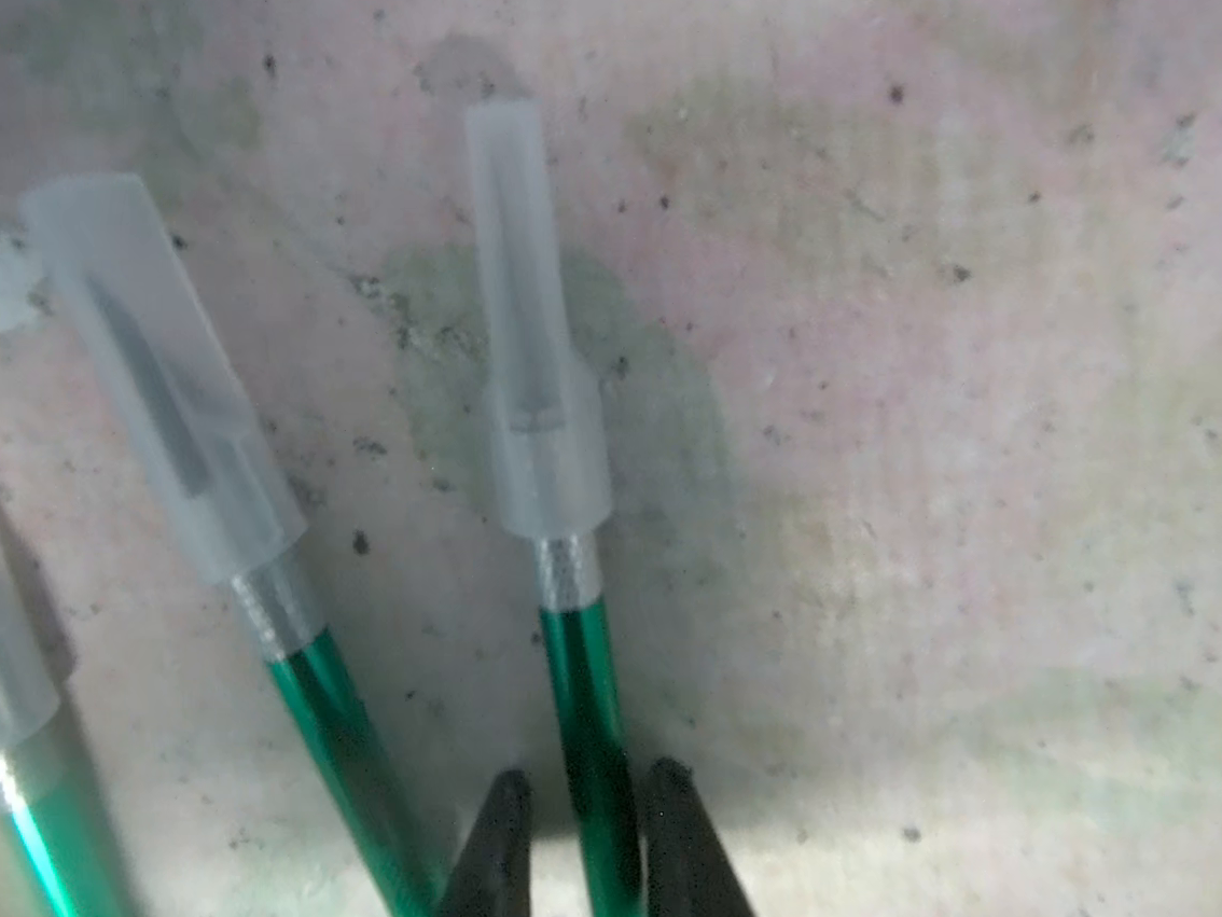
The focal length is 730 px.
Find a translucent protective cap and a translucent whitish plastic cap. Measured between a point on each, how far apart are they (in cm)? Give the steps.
Translucent protective cap: at (550, 461), depth ≈ 7.9 cm
Translucent whitish plastic cap: at (119, 277), depth ≈ 7.7 cm
Gap in the image plane ≈ 4.9 cm
Depth gap = 7.9 - 7.7 = 0.2 cm
Distance = sqrt(gap in the image plane^2 + depth gap^2) = sqrt(4.9^2 + 0.2^2) = 4.9 cm
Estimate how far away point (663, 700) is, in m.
0.088
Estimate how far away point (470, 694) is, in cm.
8.8
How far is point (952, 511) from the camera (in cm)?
8.3
